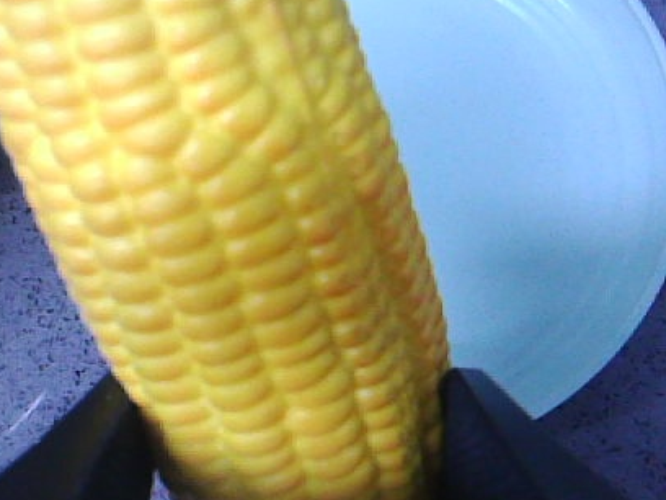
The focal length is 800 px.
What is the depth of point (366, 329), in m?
0.098
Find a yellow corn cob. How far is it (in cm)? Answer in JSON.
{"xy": [150, 12], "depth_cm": 7.9}
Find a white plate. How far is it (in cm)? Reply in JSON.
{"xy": [521, 66], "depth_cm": 26.8}
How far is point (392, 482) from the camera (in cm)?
10.6
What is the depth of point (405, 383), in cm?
10.5
